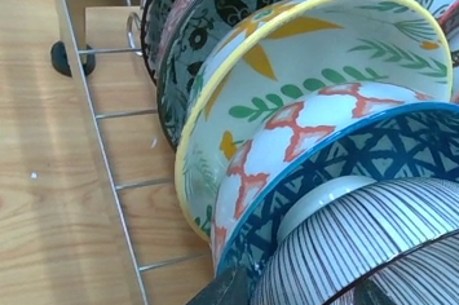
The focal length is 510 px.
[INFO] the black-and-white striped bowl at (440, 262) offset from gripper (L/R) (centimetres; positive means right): 5.4
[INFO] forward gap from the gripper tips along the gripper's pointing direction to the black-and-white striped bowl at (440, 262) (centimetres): 3.5
